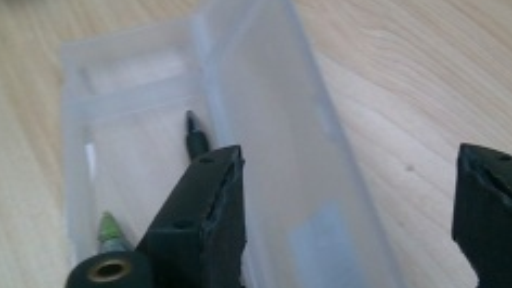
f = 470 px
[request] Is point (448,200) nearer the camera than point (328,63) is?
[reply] yes
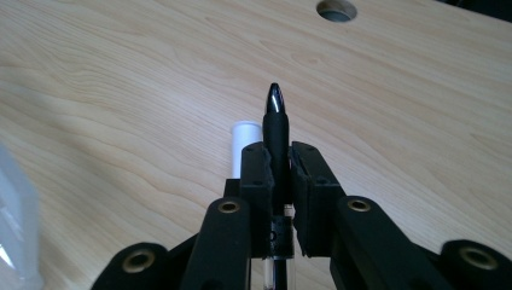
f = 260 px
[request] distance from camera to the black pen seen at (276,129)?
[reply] The camera sees the black pen seen at (276,129) at a depth of 9.7 cm.
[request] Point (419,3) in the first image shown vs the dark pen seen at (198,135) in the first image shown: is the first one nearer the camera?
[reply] no
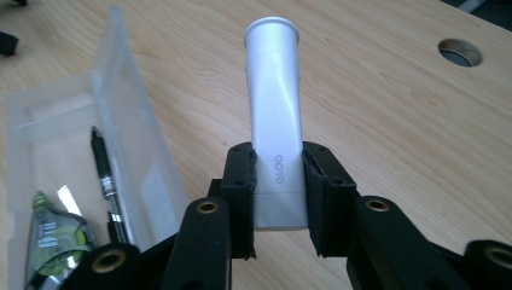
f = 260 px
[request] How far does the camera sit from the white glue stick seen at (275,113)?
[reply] From the lens, the white glue stick seen at (275,113) is about 9.4 cm away.
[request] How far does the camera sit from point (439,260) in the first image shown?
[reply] The camera is separated from point (439,260) in the first image shown by 20.2 cm.
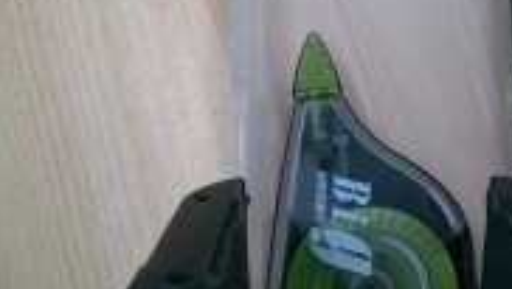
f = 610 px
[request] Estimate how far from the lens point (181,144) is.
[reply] Along the camera's viewing axis, point (181,144) is 13.8 cm out.
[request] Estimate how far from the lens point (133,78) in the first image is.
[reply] Point (133,78) in the first image has a depth from the camera of 27.5 cm.
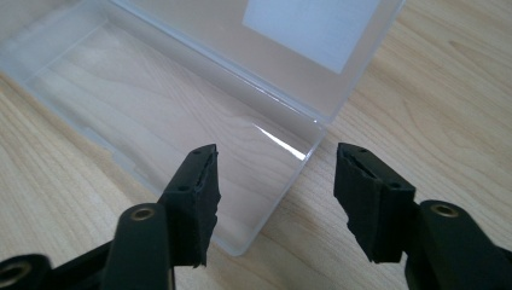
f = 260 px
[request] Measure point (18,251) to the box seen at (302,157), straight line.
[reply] Taking depth into account, point (18,251) and the box seen at (302,157) are 14.3 cm apart.
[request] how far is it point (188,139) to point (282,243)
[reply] Point (188,139) and point (282,243) sit about 7.3 cm from each other.
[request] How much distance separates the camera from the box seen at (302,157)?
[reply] Relative to the camera, the box seen at (302,157) sits at a depth of 13.9 cm.
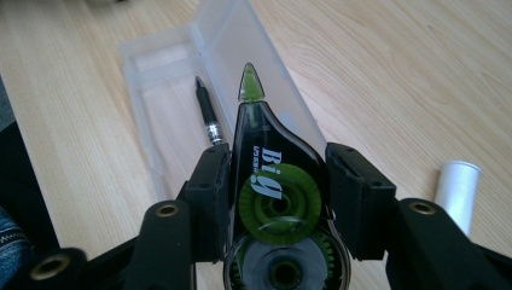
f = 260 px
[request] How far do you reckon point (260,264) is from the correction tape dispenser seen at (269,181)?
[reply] The actual distance between point (260,264) and the correction tape dispenser seen at (269,181) is close to 2.5 cm.
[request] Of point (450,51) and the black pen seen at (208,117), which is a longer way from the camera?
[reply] Comparing point (450,51) with the black pen seen at (208,117), the object at greater depth is point (450,51).
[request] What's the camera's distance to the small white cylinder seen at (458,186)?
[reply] Relative to the camera, the small white cylinder seen at (458,186) sits at a depth of 20.1 cm.
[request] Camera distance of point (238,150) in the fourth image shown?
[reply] From the look of it, point (238,150) in the fourth image shown is 13.5 cm from the camera.
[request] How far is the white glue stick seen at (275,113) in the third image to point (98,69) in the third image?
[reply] distance from the white glue stick seen at (275,113) in the third image to point (98,69) in the third image is roughly 25.0 cm
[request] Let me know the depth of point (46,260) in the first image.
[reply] The camera sees point (46,260) in the first image at a depth of 22.6 cm.
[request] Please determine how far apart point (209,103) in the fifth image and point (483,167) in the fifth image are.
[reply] In the real scene, point (209,103) in the fifth image and point (483,167) in the fifth image are separated by 15.1 cm, point to point.
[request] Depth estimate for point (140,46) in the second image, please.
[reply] The distance between the lens and point (140,46) in the second image is 28.0 cm.
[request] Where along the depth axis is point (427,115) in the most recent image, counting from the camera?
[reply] Point (427,115) in the most recent image is at a depth of 25.0 cm.
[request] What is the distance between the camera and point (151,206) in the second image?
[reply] The z-distance from the camera to point (151,206) in the second image is 19.3 cm.
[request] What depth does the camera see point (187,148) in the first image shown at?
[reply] From where the picture was taken, point (187,148) in the first image shown is about 24.0 cm away.
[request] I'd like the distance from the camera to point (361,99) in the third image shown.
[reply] The z-distance from the camera to point (361,99) in the third image shown is 26.4 cm.
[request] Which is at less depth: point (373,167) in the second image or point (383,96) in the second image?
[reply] Between point (373,167) in the second image and point (383,96) in the second image, the lens is nearest to point (373,167) in the second image.
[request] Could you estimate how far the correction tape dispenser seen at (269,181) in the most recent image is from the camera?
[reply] The correction tape dispenser seen at (269,181) in the most recent image sits 8.2 cm from the camera.
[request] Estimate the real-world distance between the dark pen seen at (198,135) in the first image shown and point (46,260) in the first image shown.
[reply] Measured in 3D, the distance from the dark pen seen at (198,135) in the first image shown to point (46,260) in the first image shown is 8.9 cm.
